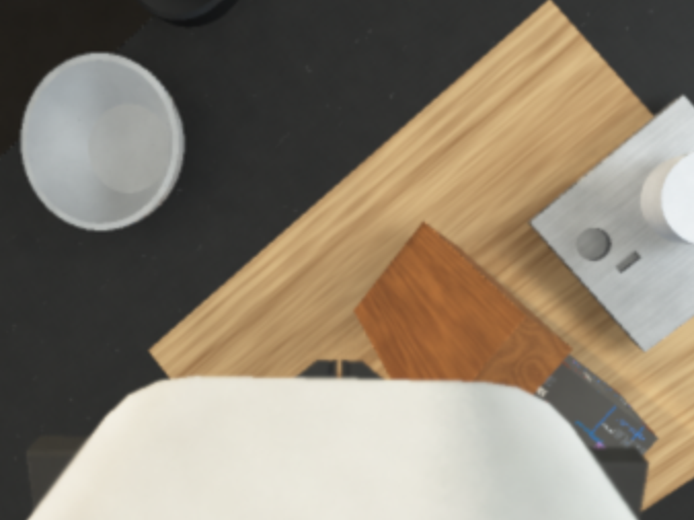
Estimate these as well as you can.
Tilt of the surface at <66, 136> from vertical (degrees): 39
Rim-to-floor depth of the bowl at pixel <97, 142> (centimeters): 3.7
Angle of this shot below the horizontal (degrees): 78
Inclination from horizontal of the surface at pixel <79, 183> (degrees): 50
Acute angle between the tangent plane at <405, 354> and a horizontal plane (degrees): 60
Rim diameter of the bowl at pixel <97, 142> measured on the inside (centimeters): 10.8
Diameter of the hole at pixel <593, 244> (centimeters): 2.0
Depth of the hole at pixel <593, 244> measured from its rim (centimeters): 1.3
